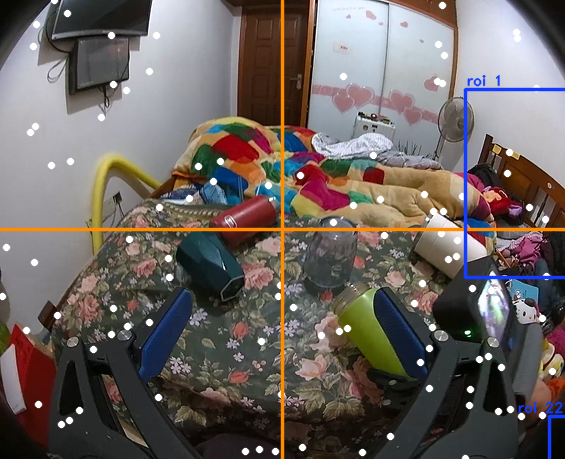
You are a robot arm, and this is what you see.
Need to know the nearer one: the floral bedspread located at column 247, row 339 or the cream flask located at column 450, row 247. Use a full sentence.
Comparing the floral bedspread located at column 247, row 339 with the cream flask located at column 450, row 247, the nearer to the camera is the floral bedspread.
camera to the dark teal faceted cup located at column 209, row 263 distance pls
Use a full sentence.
The photo places the dark teal faceted cup located at column 209, row 263 at a depth of 0.255 metres.
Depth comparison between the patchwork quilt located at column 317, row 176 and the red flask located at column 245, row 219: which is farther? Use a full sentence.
Measured from the camera, the farther of the patchwork quilt located at column 317, row 176 and the red flask located at column 245, row 219 is the patchwork quilt.
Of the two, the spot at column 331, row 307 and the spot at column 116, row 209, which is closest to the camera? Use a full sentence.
Out of the spot at column 331, row 307 and the spot at column 116, row 209, closest to the camera is the spot at column 331, row 307.
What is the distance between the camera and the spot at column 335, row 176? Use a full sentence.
The camera sees the spot at column 335, row 176 at a depth of 0.802 metres.
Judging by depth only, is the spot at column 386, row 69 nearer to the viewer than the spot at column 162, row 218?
No.
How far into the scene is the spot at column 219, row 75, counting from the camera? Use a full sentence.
In this image, the depth of the spot at column 219, row 75 is roughly 2.028 metres.
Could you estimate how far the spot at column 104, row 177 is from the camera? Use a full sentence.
The distance from the camera to the spot at column 104, row 177 is 0.869 metres.
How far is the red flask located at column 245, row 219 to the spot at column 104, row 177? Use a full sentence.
The segment joining the red flask located at column 245, row 219 and the spot at column 104, row 177 has a length of 1.094 metres.
